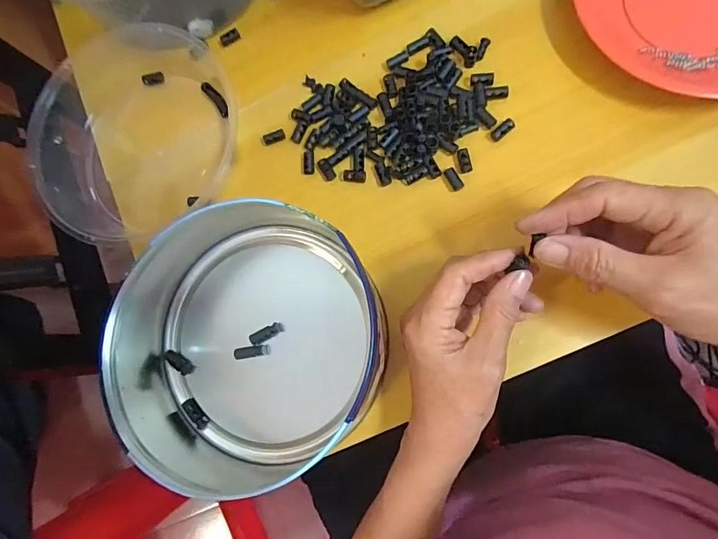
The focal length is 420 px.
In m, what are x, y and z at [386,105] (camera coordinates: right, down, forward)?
(0.023, -0.136, 0.349)

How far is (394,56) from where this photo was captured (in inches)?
14.03

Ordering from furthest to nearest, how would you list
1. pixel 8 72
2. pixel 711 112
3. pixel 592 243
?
pixel 8 72 → pixel 711 112 → pixel 592 243

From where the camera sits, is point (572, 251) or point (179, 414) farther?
point (179, 414)

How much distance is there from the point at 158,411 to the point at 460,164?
310mm

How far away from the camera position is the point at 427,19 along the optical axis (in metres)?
0.356

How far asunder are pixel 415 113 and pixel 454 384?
0.215 m

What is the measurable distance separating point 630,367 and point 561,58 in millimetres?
283

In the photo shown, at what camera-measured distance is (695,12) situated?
324 mm

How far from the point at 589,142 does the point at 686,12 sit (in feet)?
0.419

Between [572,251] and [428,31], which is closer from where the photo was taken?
[572,251]

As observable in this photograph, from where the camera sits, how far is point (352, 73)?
362mm

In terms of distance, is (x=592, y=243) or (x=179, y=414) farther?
(x=179, y=414)

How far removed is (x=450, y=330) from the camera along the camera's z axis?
0.257 metres

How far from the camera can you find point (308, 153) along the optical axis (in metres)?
0.356

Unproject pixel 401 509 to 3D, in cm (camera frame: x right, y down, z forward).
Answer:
(2.7, 15.2, 26.6)

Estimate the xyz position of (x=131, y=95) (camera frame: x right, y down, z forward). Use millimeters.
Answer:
(-213, -163, 394)

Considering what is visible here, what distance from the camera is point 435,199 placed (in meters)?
0.338

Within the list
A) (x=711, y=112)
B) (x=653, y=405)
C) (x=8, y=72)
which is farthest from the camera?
(x=8, y=72)

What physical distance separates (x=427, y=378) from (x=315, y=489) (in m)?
0.605

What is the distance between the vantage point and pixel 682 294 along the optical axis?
0.701ft

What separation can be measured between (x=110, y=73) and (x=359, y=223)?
0.924ft

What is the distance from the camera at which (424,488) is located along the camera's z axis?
10.55 inches
